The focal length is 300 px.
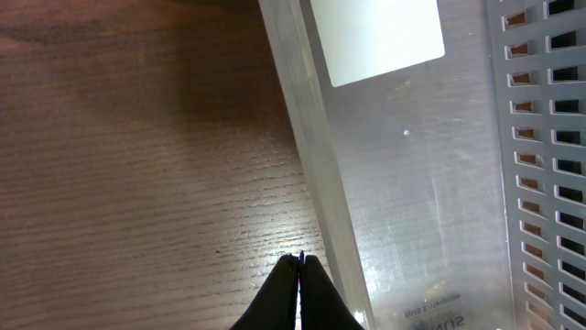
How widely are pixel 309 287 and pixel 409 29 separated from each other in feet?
0.433

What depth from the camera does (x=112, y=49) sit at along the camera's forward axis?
13.2 centimetres

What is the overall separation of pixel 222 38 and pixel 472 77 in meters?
0.127

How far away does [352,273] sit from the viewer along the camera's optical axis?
17.2 centimetres

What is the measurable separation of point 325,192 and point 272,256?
0.151 feet

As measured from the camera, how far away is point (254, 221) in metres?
0.158

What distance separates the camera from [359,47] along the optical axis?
0.470 feet

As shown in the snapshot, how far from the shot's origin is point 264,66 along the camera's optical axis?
143 millimetres

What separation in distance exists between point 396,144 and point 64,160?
164 millimetres

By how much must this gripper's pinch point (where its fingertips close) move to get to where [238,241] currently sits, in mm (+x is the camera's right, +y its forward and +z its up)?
(-29, 64, -7)

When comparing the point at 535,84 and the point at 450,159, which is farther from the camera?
the point at 450,159

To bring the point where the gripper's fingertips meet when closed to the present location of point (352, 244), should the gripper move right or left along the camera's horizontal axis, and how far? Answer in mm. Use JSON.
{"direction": "right", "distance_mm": 33}

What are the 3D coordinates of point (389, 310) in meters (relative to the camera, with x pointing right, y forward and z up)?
(0.057, 0.178, -0.087)

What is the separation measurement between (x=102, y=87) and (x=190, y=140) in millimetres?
45

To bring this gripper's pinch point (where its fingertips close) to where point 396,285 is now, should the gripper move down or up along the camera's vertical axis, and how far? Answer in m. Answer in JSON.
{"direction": "down", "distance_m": 0.037}

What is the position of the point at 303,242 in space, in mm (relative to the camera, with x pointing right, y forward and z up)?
(5, 164, -43)

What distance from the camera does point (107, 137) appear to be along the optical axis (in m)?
0.140

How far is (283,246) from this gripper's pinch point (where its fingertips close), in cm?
6.9

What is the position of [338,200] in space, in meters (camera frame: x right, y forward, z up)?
(0.023, 0.160, -0.019)

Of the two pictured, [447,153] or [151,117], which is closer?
[151,117]

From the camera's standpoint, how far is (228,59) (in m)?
0.140

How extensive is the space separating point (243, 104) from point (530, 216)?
0.160 metres

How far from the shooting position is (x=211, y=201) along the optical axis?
15.3 centimetres

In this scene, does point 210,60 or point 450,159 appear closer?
point 210,60

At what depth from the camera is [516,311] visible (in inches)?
7.30
